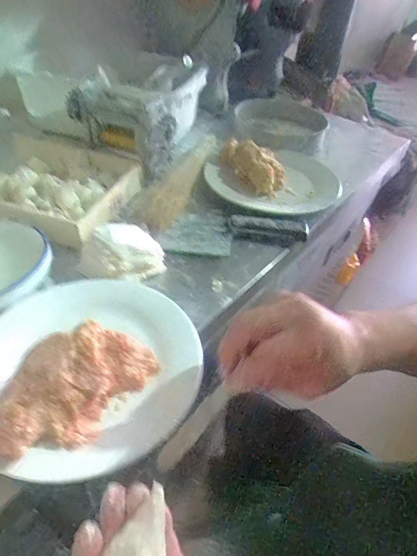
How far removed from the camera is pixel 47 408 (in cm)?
32.0

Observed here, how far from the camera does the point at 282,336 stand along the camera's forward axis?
0.980ft

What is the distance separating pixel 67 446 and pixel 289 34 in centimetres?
120.2

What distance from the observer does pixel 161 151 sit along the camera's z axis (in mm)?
637

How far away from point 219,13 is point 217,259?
53.2 cm

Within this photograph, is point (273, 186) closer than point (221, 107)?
Yes

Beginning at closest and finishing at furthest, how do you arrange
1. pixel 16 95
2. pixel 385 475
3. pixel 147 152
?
pixel 385 475 < pixel 147 152 < pixel 16 95

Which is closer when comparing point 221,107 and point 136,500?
point 136,500

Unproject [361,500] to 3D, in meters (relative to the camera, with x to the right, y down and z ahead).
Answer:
(0.144, 0.209, 0.359)

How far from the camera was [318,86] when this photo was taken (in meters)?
1.321

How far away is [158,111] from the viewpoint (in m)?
0.597

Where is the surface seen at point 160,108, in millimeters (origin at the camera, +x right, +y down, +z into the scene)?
(-75, -264, 596)

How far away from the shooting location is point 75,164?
0.651 meters

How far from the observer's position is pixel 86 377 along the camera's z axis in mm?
338

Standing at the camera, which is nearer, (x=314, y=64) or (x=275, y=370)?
(x=275, y=370)

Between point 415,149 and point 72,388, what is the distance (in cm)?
224.3

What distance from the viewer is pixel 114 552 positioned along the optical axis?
256mm

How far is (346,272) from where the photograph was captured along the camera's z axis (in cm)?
138.2

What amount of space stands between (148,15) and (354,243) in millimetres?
894

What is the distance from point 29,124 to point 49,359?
658mm

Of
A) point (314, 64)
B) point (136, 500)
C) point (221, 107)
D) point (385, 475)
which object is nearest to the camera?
point (136, 500)

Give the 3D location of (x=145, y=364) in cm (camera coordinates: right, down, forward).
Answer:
(-6.2, 8.5, 37.8)

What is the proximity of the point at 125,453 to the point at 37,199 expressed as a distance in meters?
0.421
